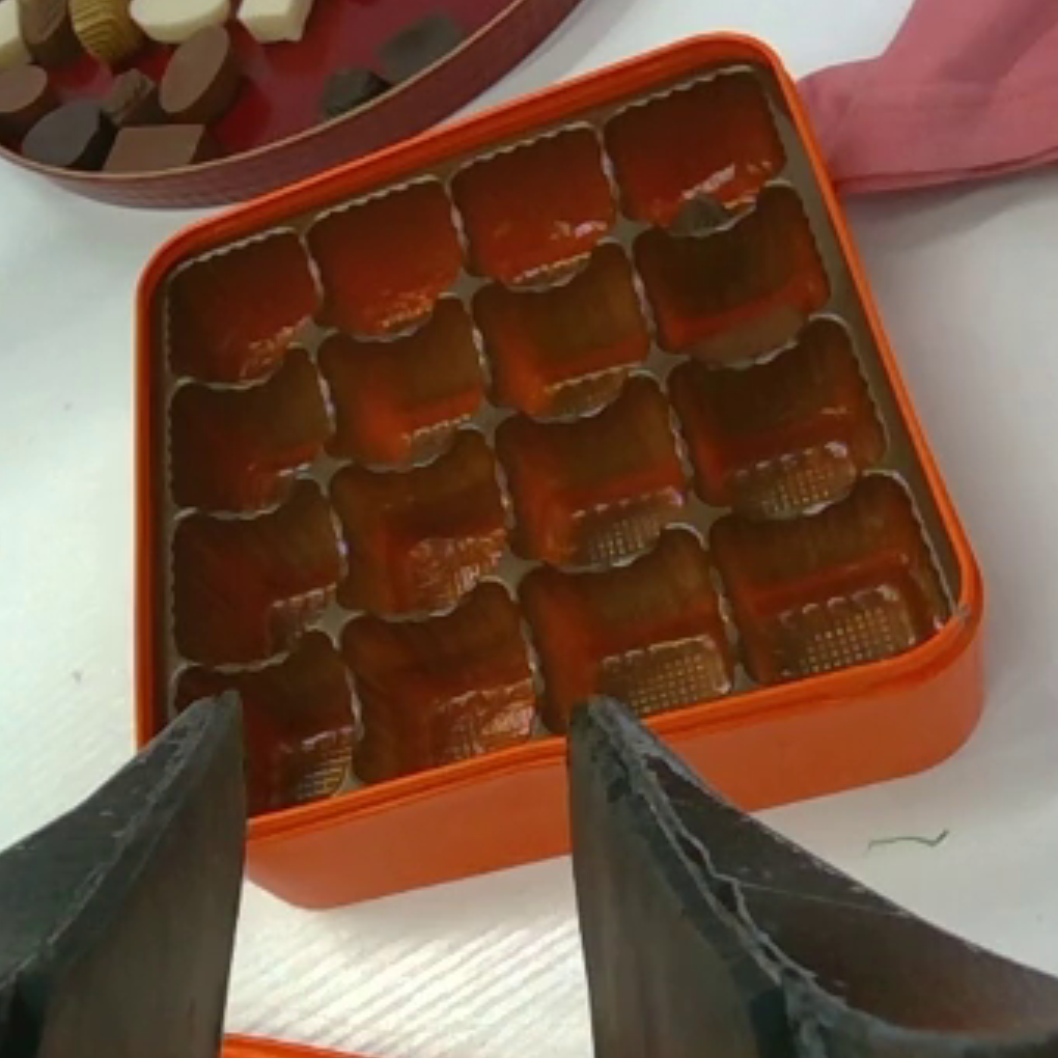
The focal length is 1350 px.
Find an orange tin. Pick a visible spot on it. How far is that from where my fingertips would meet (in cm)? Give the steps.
Where the fingertips would meet: at (402, 722), depth ≈ 15.0 cm
Orange tin: at (536, 465), depth ≈ 34.1 cm
Forward = object depth - fingertip depth = 34.1 - 15.0 = 19.1 cm
Right of the fingertips ≈ 3.2 cm
Down from the fingertips ≈ -4.4 cm
Straight-line distance = sqrt(forward^2 + right^2 + down^2) = sqrt(19.1^2 + 3.2^2 + (-4.4)^2) = 19.9 cm
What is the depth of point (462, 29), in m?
0.438
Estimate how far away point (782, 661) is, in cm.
30.9
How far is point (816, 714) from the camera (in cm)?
26.5
